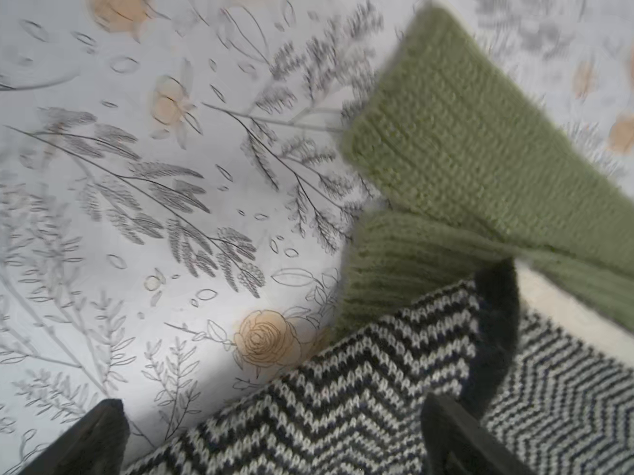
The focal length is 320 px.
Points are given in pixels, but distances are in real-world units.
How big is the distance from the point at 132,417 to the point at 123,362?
0.024 meters

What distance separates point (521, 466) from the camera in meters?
0.073

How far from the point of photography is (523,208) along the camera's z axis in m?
0.189

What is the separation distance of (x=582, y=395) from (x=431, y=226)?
134 millimetres

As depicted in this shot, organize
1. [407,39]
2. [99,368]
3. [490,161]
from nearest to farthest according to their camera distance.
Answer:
[99,368]
[407,39]
[490,161]

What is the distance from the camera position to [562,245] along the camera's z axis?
203 millimetres

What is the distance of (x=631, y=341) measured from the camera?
21.9 cm

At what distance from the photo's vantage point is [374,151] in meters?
0.155

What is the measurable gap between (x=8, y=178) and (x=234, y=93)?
0.090m

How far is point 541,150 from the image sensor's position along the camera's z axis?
0.189 m

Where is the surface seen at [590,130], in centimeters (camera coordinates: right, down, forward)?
(14.7, -5.6, 20.0)

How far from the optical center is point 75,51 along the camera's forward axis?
10.5cm

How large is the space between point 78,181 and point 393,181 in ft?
0.445

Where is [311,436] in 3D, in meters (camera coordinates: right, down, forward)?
(-0.003, 0.080, 0.144)

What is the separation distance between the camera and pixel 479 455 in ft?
0.255

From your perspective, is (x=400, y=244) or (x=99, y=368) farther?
(x=400, y=244)

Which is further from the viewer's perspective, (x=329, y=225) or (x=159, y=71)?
(x=329, y=225)

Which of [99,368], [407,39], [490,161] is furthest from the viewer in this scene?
[490,161]

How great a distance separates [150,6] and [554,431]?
28.1 cm

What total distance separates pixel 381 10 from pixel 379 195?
0.252 feet

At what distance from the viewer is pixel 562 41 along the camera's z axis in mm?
185

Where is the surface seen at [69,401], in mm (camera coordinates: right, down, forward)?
(-103, 64, 122)

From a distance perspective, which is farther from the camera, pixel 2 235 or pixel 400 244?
pixel 400 244
